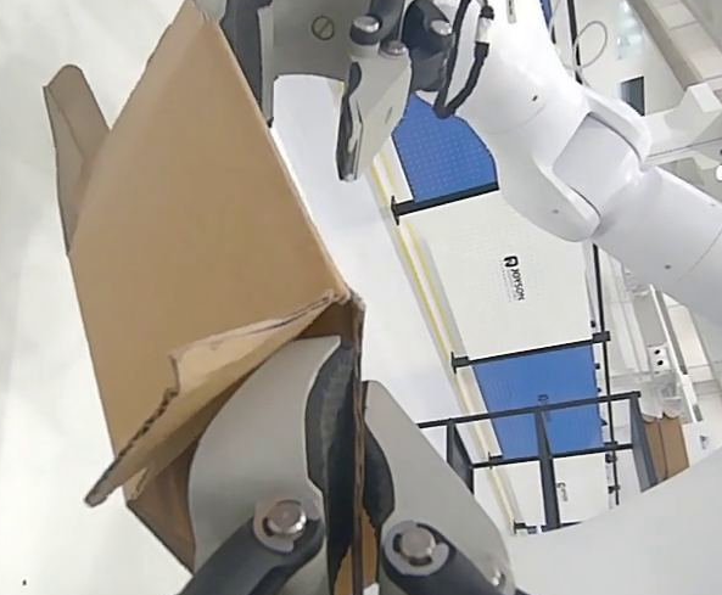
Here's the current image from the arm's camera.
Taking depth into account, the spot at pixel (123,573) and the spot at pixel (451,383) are 3.85 m apart.
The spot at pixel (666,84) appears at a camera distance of 5.82 m.
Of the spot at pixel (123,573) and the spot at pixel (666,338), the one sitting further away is the spot at pixel (666,338).
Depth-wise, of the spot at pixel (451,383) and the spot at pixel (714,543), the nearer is the spot at pixel (714,543).
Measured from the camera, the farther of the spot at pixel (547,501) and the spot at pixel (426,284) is the spot at pixel (426,284).
